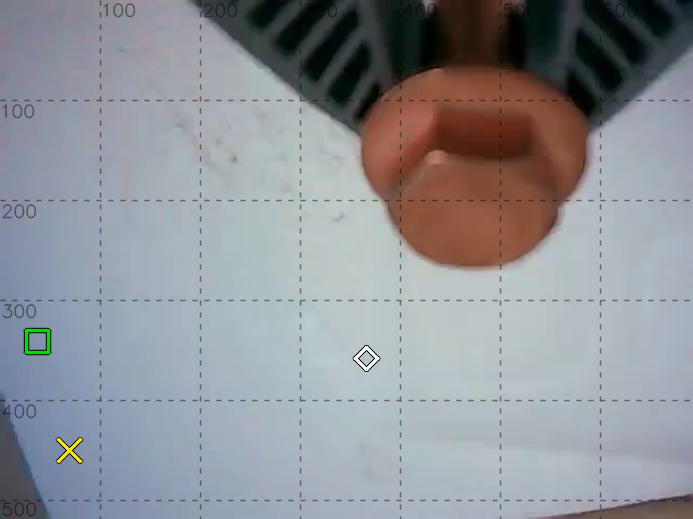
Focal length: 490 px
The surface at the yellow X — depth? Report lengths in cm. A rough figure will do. Somewhere near 24 centimeters.
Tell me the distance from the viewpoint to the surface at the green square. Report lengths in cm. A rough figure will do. Close to 24 centimeters.
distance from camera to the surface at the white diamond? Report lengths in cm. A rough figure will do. It's about 28 centimeters away.
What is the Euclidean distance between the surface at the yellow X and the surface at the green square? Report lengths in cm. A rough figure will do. ~5 centimeters
